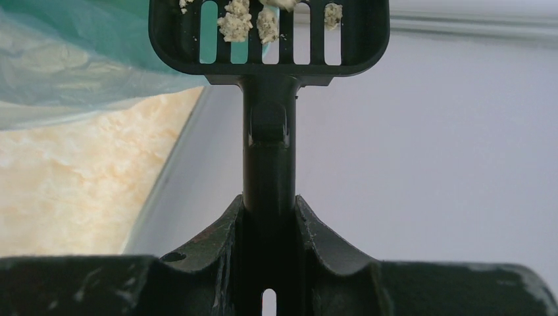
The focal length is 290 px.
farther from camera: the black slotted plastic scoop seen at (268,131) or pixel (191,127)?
Between the black slotted plastic scoop seen at (268,131) and pixel (191,127), the more distant from the lens is pixel (191,127).
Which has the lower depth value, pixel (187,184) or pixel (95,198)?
Looking at pixel (187,184) and pixel (95,198), the camera sits closer to pixel (95,198).
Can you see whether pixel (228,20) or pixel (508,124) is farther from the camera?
Of the two, pixel (228,20) and pixel (508,124), the farther is pixel (508,124).
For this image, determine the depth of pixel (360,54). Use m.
The z-distance from the camera to pixel (360,54) is 0.131 m.
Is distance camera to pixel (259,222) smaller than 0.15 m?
Yes.
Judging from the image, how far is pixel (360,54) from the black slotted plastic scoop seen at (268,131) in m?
Straight-line distance, pixel (360,54) to the black slotted plastic scoop seen at (268,131): 0.058 m.
